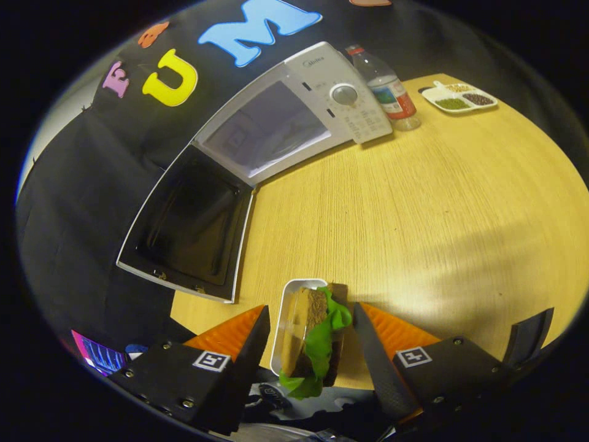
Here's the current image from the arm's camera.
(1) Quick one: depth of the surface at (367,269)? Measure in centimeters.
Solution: About 23.1cm from the camera.
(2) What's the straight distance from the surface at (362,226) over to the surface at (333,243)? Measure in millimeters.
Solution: It comes to 51mm.
